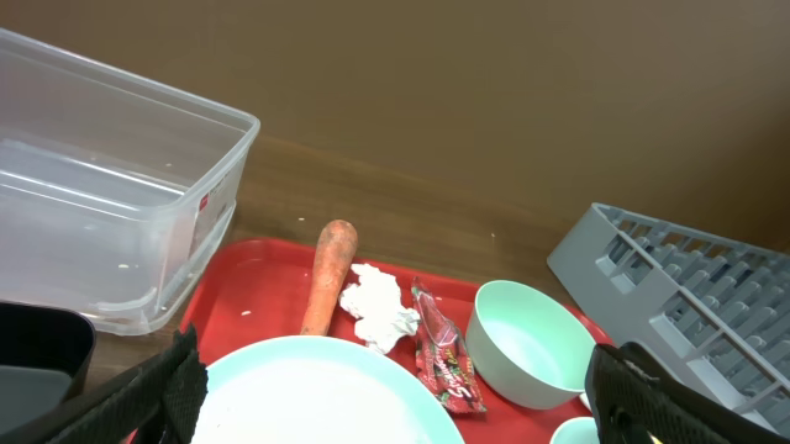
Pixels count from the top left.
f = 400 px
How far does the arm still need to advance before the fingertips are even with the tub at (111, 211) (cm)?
11.5
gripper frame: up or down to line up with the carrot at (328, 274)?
down
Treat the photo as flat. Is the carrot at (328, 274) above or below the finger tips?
above
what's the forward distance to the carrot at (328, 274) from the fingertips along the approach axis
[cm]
20.4
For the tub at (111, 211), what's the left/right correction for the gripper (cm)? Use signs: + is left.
+14.5
